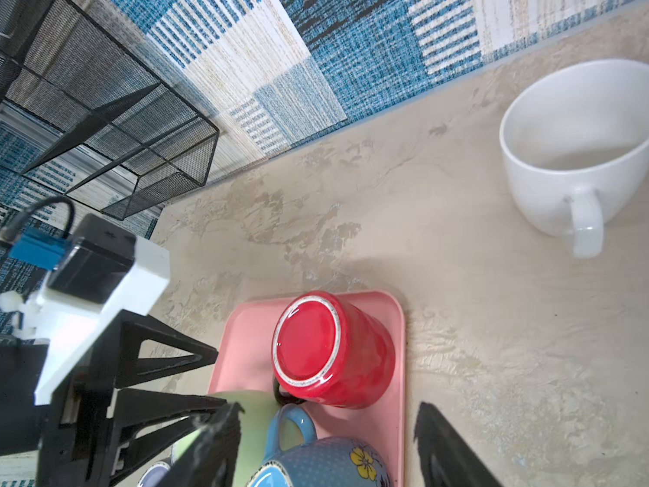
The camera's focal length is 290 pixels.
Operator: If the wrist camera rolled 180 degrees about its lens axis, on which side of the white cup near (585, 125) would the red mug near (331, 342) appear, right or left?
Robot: right
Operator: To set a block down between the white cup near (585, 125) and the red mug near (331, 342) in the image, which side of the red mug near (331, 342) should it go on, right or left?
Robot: right
